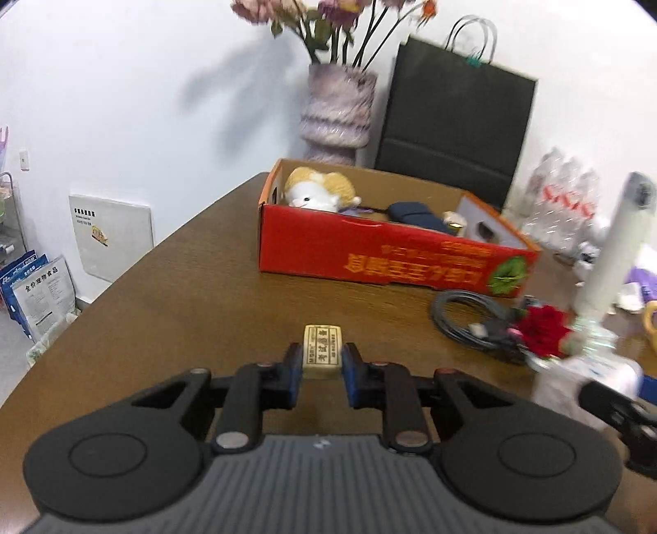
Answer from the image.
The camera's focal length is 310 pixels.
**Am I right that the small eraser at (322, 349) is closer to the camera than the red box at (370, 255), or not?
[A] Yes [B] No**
[A]

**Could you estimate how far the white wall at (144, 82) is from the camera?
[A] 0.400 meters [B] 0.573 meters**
[B]

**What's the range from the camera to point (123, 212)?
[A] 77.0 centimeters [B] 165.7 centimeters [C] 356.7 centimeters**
[A]

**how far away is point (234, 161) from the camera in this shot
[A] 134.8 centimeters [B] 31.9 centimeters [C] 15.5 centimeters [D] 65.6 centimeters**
[D]

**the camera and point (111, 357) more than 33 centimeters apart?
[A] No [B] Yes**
[A]

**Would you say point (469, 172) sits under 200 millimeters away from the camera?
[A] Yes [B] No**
[B]

